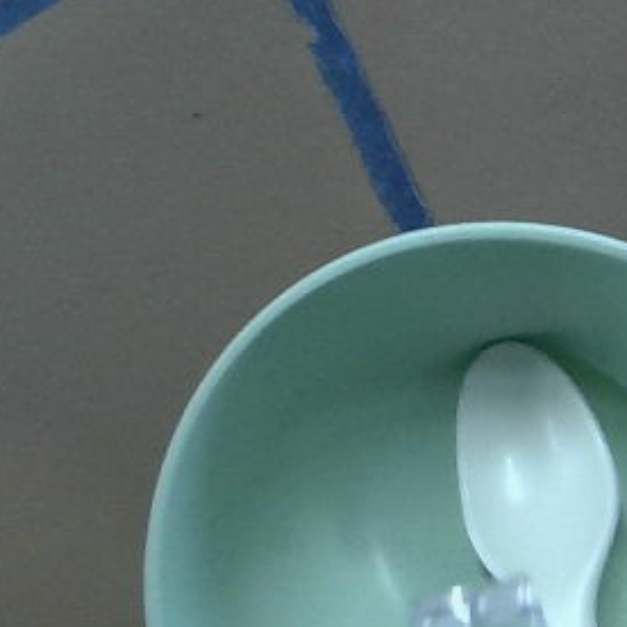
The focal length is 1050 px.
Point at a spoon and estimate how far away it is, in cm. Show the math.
Location: (537, 475)
Opposite edges: (473, 545), (609, 545)
Apparent size = 609 − 473 = 136 px
Real size ≈ 2.8 cm
Depth = focal length × real size ÷ apparent size = 1050 × 2.8 ÷ 136 = 21.6 cm
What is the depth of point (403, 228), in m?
0.24
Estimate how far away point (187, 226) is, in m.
0.26
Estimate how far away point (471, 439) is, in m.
0.22
